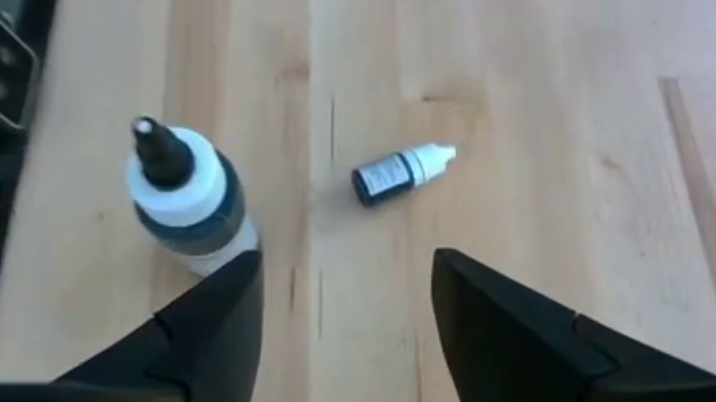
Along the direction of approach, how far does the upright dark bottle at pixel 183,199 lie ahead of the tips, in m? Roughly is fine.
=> 0.04 meters
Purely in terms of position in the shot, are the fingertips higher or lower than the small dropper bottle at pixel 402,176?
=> lower
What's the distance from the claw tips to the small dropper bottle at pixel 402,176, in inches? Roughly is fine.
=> 5 inches
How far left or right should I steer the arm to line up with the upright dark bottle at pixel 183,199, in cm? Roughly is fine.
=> left by 5 centimeters
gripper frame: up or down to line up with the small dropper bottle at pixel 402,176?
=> down
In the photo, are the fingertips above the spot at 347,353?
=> yes
